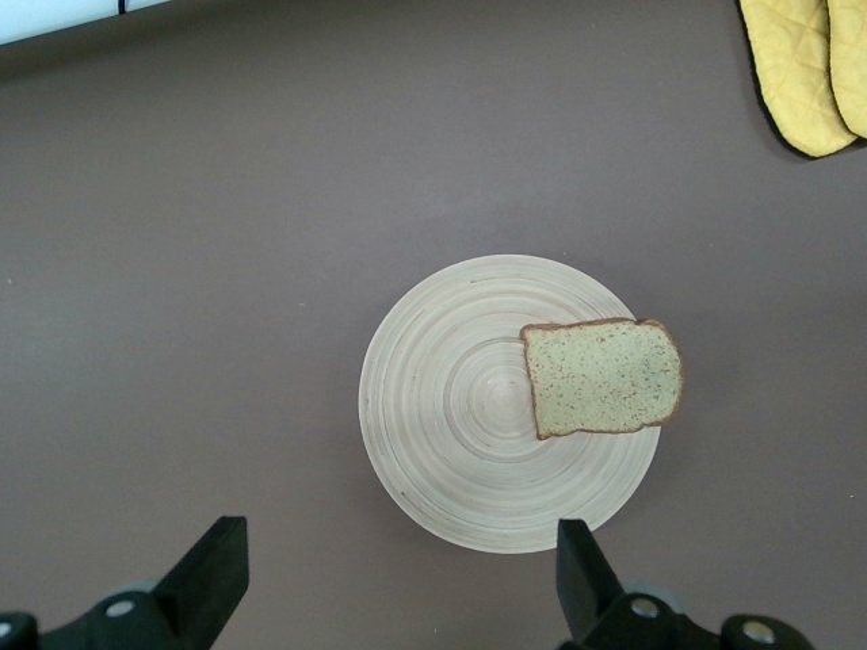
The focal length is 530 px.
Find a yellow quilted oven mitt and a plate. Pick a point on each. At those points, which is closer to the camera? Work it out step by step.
Yellow quilted oven mitt: pixel (805, 69), depth ~ 49.5 cm
Plate: pixel (461, 406), depth ~ 54.8 cm
Comparison: 49.5 < 54.8
Answer: yellow quilted oven mitt
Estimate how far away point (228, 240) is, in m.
0.560
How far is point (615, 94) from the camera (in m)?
0.520
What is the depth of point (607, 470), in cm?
52.2
